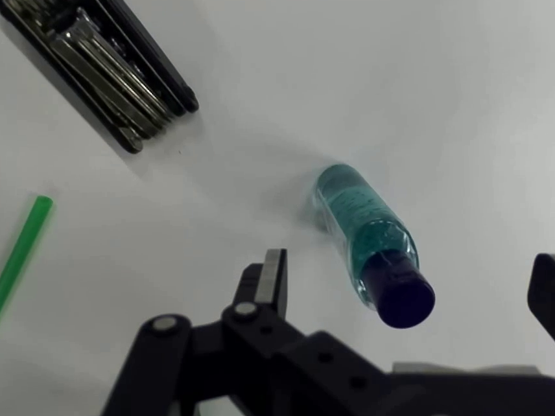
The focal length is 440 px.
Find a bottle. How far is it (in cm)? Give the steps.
Pixel: (373, 240)
Edges: (345, 259), (406, 229)
Size in the image = sqrt((406 - 345)**2 + (259 - 229)**2) = 68 px
Physical size ~ 3.0 cm
Depth = focal length * physical size / size in the image = 440 * 3.0 / 68 = 19.4 cm
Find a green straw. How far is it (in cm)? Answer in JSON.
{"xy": [42, 206], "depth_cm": 24.8}
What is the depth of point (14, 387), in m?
0.297
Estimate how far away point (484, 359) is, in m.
0.349
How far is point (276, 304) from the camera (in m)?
0.126
